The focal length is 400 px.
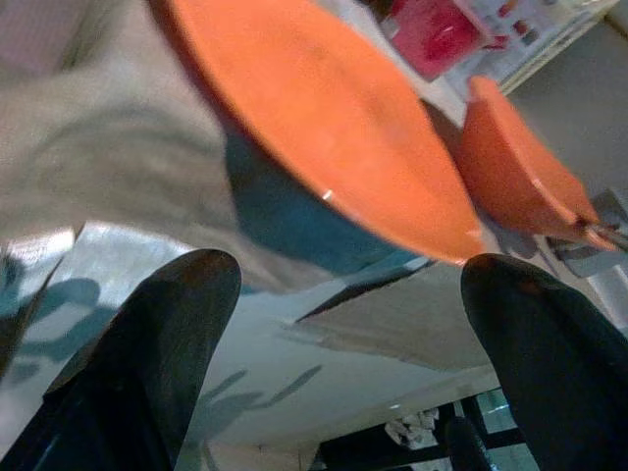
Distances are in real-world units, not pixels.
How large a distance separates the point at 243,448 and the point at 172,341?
0.986 metres

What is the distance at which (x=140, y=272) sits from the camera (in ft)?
0.718

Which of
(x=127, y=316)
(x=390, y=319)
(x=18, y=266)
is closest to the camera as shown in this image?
(x=127, y=316)

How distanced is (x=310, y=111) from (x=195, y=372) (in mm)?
168

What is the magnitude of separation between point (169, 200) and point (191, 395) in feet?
0.372

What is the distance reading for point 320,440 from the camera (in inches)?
36.34

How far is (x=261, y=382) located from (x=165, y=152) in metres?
0.440

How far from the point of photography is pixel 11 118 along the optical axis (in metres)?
0.136

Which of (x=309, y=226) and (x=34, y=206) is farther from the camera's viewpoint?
(x=309, y=226)

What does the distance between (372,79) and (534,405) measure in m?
0.271

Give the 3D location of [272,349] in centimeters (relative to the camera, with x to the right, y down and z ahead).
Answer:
(-4.9, 12.4, 42.7)

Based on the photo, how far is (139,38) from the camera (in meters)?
0.155

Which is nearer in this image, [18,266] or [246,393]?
[18,266]

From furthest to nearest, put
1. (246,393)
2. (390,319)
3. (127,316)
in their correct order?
(246,393) → (390,319) → (127,316)

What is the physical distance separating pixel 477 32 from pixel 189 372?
1.641 ft

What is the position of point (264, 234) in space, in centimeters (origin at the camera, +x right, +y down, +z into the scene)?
(-2.7, 0.0, 20.3)

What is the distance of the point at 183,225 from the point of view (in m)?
0.194

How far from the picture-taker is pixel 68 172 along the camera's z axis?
0.480 feet

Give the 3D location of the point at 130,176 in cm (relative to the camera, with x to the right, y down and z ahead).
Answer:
(-7.5, -2.3, 15.9)

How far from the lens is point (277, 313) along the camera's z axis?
1.154 feet

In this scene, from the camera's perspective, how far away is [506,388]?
0.281ft

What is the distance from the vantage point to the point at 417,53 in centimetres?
47.3

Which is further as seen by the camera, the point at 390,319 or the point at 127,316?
the point at 390,319
